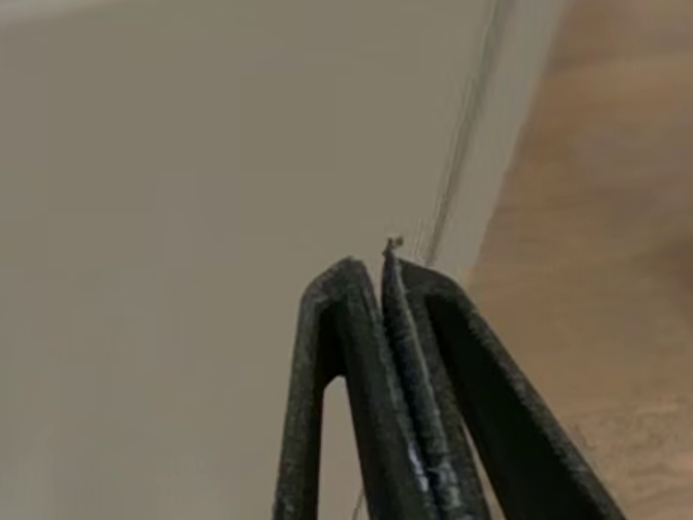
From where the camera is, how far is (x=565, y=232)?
1112 millimetres

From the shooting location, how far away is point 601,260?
1103 mm

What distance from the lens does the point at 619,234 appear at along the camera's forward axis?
112.6 cm

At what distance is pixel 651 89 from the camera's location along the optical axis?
125.7cm

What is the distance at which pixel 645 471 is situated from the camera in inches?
38.38

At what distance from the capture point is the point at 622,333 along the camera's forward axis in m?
1.057

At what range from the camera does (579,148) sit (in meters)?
1.185

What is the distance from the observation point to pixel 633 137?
47.61 inches
